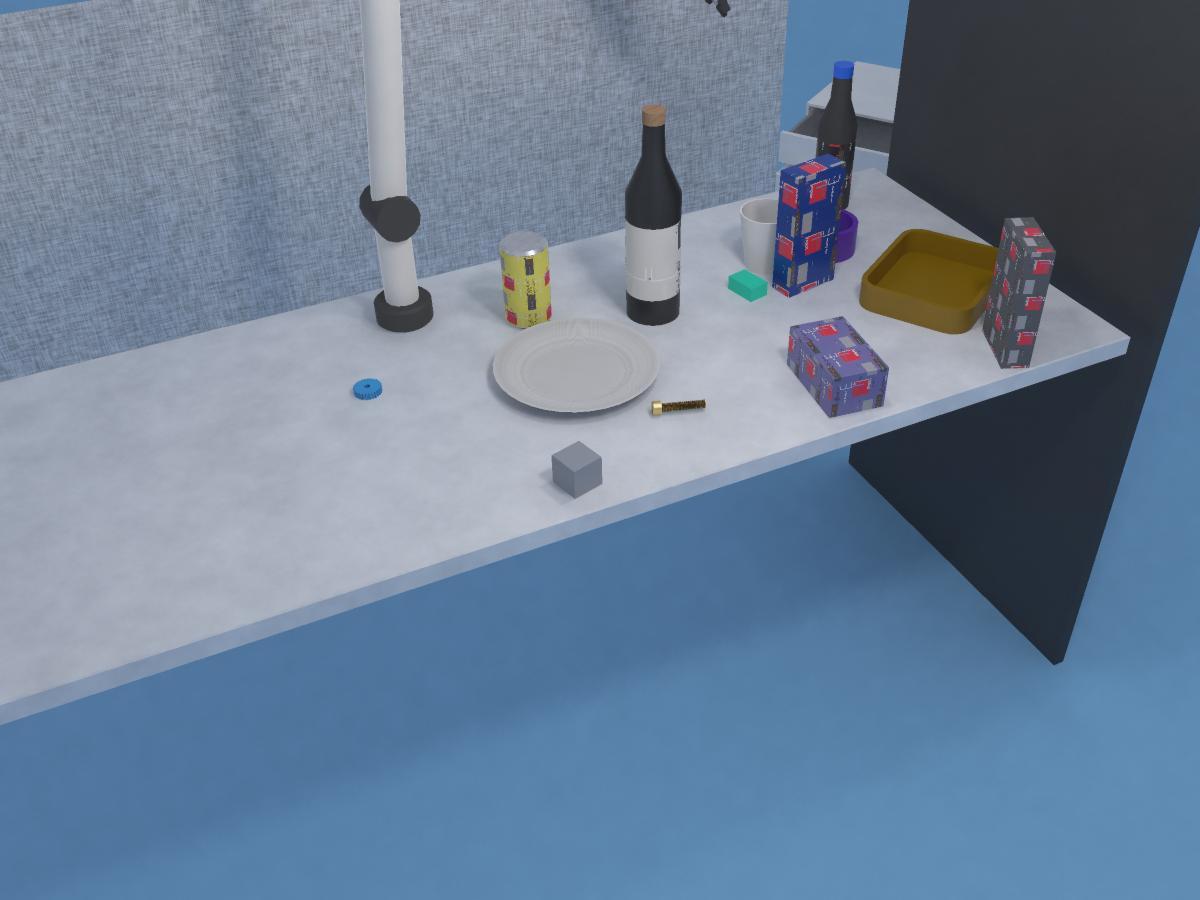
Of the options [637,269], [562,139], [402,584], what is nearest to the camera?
[402,584]

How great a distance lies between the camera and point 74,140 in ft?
5.92

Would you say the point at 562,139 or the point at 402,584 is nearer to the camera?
the point at 402,584

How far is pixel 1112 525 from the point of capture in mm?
2346

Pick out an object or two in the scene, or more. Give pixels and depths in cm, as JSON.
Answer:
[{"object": "block", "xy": [747, 285], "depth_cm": 174.1}]

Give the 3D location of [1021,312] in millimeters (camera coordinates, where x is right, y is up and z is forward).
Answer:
(536, 175, 1546)

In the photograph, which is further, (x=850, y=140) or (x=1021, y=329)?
(x=850, y=140)

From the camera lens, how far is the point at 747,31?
7.198ft

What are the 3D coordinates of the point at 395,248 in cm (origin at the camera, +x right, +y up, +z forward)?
(-27.5, 27.1, 163.7)

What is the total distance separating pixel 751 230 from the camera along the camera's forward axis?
1759 millimetres

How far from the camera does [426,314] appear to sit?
5.590 ft

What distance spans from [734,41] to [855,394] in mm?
957

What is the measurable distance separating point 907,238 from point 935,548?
0.72 m

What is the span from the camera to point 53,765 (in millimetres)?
1958

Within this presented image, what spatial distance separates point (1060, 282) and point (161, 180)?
4.524 ft

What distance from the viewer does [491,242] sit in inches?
87.10

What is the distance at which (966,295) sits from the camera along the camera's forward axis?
1.74 m

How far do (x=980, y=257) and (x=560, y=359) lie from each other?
0.65 m
